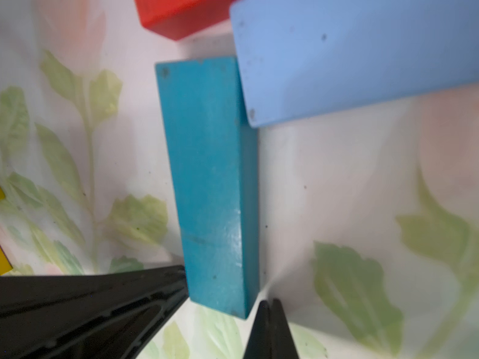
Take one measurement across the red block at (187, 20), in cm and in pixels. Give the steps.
True size ≈ 2.4 cm
Opposite edges: (140, 20), (223, 20)
Size in the image = 223 - 140 = 83 px
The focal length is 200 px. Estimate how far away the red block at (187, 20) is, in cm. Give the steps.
Distance from the camera = focal length × true size / size in the image = 200 × 2.4 / 83 = 5.8 cm
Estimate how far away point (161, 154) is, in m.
0.089
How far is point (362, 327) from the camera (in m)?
0.079
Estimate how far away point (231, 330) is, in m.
0.107
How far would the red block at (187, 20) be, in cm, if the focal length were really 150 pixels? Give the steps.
Distance from the camera = focal length × true size / size in the image = 150 × 2.4 / 83 = 4.3 cm
